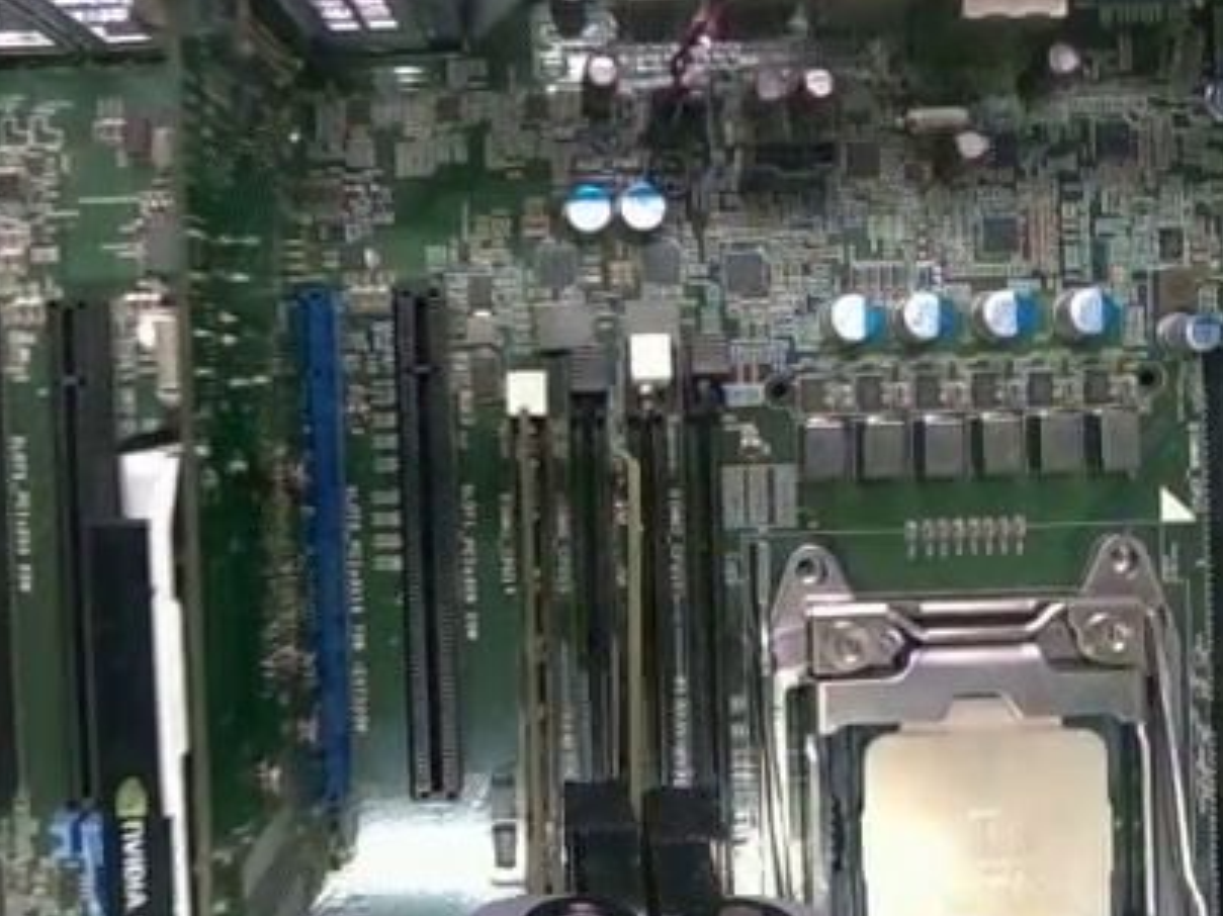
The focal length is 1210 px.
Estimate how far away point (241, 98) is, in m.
0.168
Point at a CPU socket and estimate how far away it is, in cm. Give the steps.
Position in the image: (975, 756)
Edge pixels: (777, 778), (1184, 766)
Size in the image = √((1184 − 777)² + (778 − 766)²) = 407 px
True size ≈ 7.2 cm
Distance = focal length × true size / size in the image = 1210 × 7.2 / 407 = 21.4 cm
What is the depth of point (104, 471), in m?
0.157
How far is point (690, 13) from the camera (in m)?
0.206
